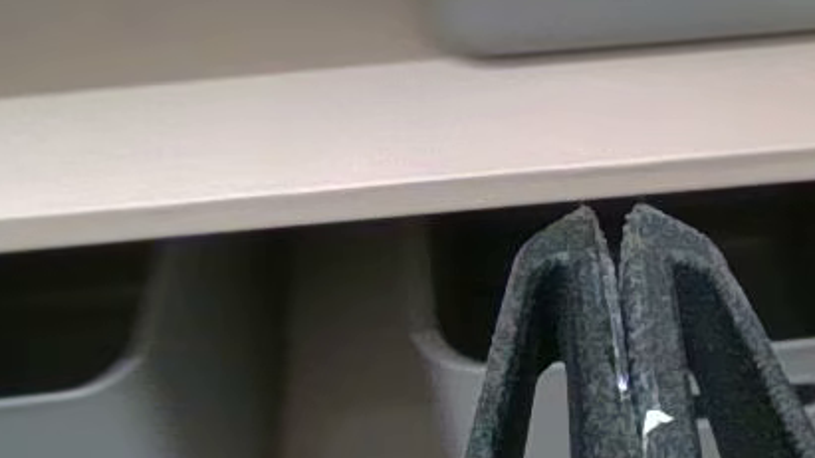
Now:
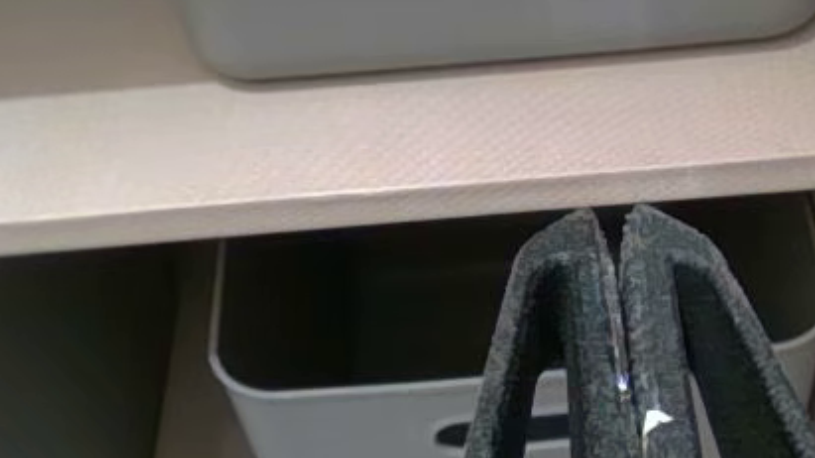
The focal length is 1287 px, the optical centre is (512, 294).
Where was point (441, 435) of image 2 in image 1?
hidden
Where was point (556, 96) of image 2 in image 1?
[793, 71]
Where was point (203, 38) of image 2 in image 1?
[447, 14]
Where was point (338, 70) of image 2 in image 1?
[576, 46]
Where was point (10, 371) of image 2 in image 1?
[191, 354]
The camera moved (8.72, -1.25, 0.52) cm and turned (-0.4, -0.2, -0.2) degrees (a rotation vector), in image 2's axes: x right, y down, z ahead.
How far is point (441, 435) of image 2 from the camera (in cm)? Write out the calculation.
In image 1: hidden, so can't triangulate
Depth: about 53.9 cm
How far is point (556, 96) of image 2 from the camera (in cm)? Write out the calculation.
In image 1: (793, 71)
Lens distortion: small
Corrected for the turn = (793, 71) rotated by (0.4, 0.2, 0.2) degrees = (799, 63)
Parallax in x = 799 - 556 = 243 px
Pixels from centre = 799 - 512 = 287 px
Depth = (focal length * move right - pixels from centre * move ahead) / parallax = (1287 * 8.72 - 287 * 0.52) / 243 = (11222.64 - 149.24) / 243 = 11073.4 / 243 = 45.6 cm
